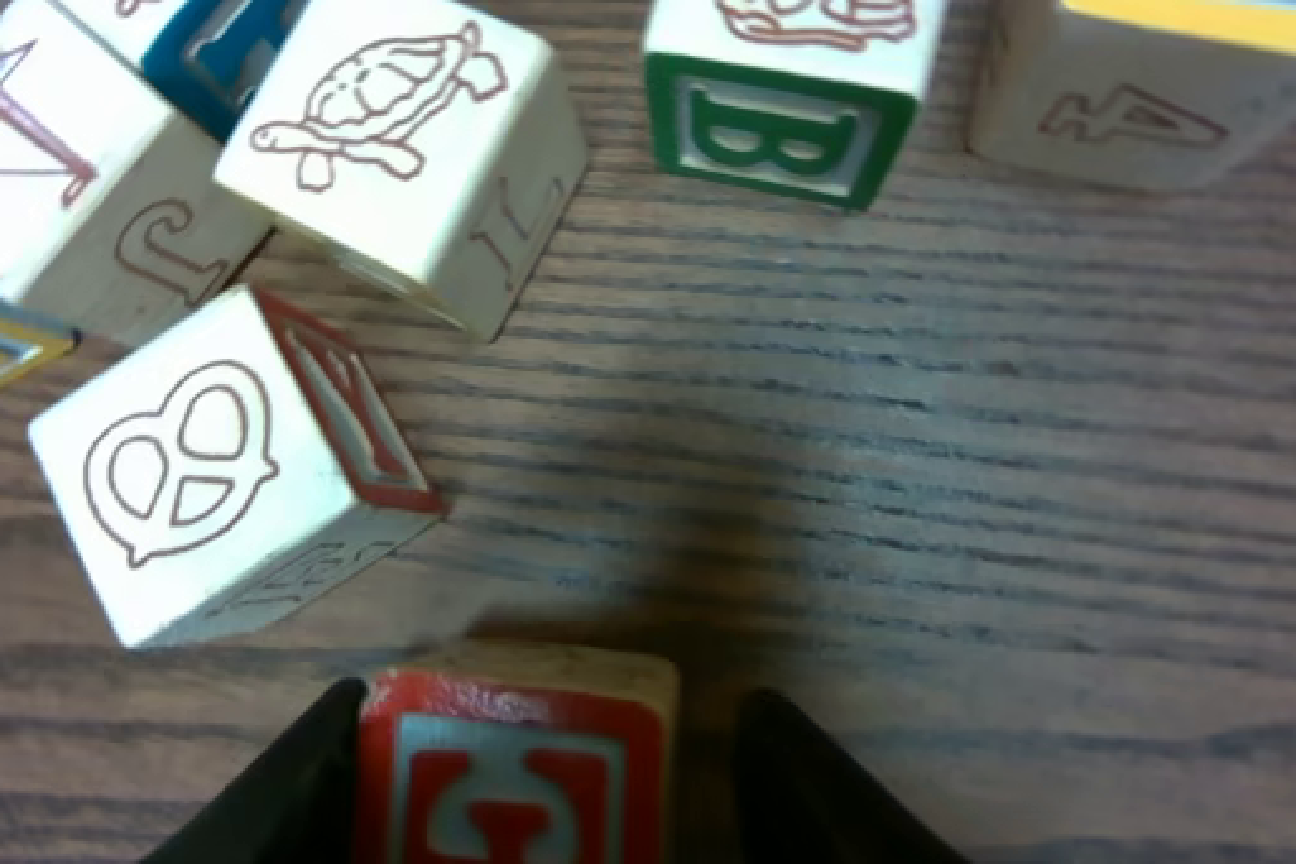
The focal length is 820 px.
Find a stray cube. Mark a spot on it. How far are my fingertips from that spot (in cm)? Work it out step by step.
Where the fingertips would meet: pixel (579, 727), depth ≈ 9.5 cm
Stray cube: pixel (405, 150), depth ≈ 8.9 cm
Ahead = object depth - fingertip depth = 8.9 - 9.5 = -0.6 cm
Right of the fingertips ≈ -1.9 cm
Down from the fingertips ≈ -6.5 cm
Straight-line distance = √(ahead² + right² + down²) = √((-0.6)² + (-1.9)² + (-6.5)²) = 6.8 cm
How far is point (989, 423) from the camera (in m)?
0.10
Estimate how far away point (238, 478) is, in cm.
8.6
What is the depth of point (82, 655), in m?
0.12
